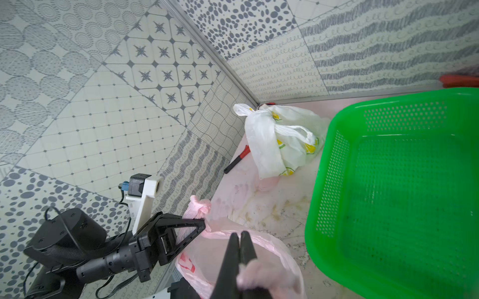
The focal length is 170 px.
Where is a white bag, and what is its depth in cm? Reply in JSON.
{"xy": [285, 131], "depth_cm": 44.0}
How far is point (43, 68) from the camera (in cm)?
46.5
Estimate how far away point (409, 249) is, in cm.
31.5
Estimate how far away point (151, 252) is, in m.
0.266
